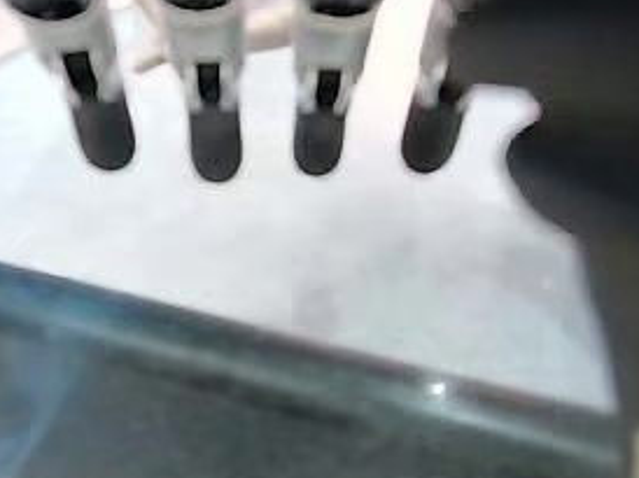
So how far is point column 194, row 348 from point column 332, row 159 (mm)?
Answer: approx 106 millimetres
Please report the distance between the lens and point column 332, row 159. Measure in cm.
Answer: Estimated at 19.5 centimetres.
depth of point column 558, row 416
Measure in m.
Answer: Close to 0.228 metres.
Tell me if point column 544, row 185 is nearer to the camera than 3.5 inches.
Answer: Yes
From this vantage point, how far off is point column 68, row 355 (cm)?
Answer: Point column 68, row 355 sits about 28.4 centimetres away.
